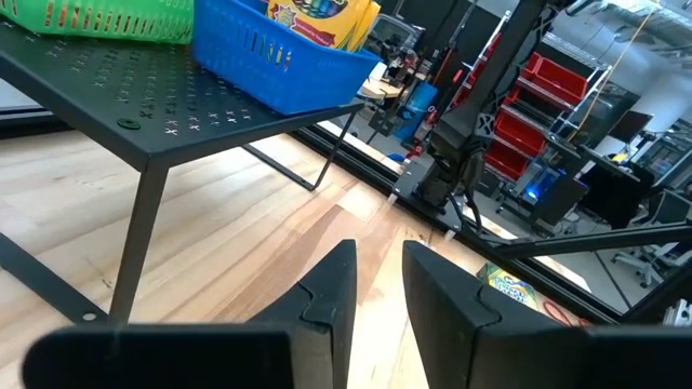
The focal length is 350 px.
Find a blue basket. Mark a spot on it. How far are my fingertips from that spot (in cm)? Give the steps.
Where the fingertips would meet: pixel (381, 258), depth ~ 11.0 cm
Blue basket: pixel (301, 76), depth ~ 23.8 cm
Forward = object depth - fingertip depth = 23.8 - 11.0 = 12.8 cm
Right of the fingertips ~ -4.3 cm
Down from the fingertips ~ -10.2 cm
Straight-line distance = sqrt(forward**2 + right**2 + down**2) = sqrt(12.8**2 + (-4.3)**2 + (-10.2)**2) = 16.9 cm
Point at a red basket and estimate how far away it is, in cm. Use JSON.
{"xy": [515, 131], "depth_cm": 371.1}
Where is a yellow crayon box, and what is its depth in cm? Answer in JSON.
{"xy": [322, 19], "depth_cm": 28.8}
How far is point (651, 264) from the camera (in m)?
3.58
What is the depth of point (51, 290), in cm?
21.8
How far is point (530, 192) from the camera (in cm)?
359.8
